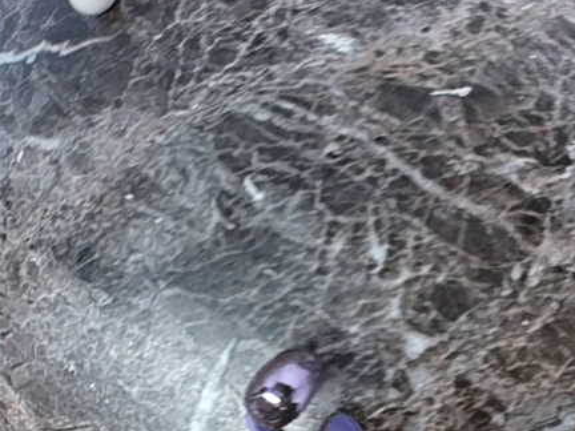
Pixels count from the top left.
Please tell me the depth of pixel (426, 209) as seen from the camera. Relative to the camera, pixel (426, 209) sits at a depth of 9.2 cm.
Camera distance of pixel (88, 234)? Pixel (88, 234) is at a depth of 11.8 cm.
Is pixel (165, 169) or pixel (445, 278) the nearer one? Depth-wise, of pixel (165, 169) and pixel (445, 278), the nearer is pixel (445, 278).
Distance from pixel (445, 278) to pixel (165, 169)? Taking depth into account, pixel (165, 169) and pixel (445, 278) are 7.1 cm apart.
